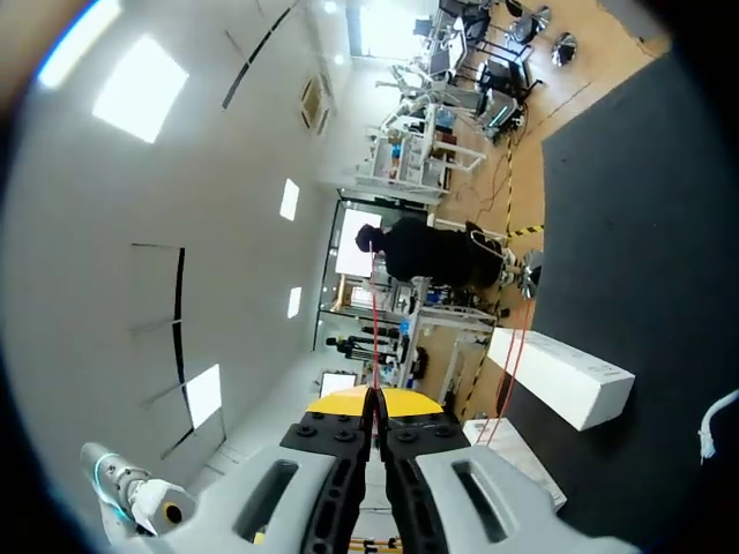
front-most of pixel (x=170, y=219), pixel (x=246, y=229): pixel (x=170, y=219)
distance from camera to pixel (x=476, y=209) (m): 2.75
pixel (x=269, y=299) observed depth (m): 3.52
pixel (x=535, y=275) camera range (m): 1.44
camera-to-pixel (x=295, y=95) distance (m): 2.50
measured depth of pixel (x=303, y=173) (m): 3.76
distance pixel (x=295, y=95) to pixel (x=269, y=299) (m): 3.08
